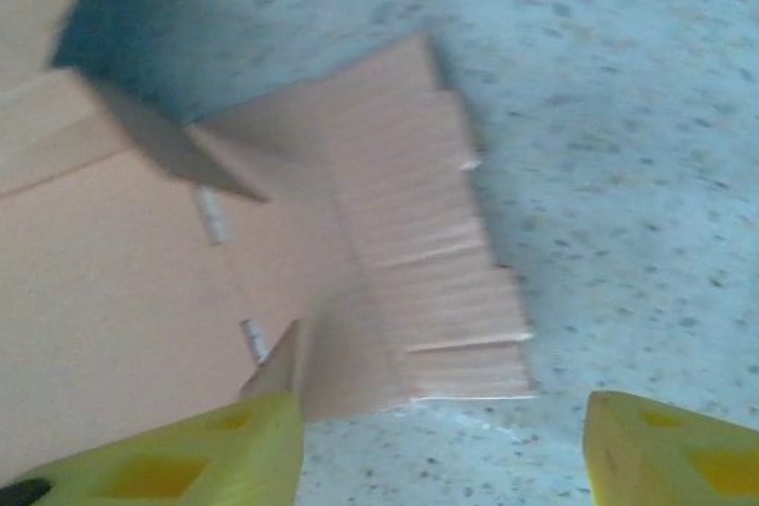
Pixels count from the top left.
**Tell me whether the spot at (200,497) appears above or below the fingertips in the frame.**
Below

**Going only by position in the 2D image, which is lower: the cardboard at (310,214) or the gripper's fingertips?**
The gripper's fingertips

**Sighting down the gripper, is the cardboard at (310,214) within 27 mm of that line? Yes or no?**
No

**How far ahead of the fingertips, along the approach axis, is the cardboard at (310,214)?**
0.08 m

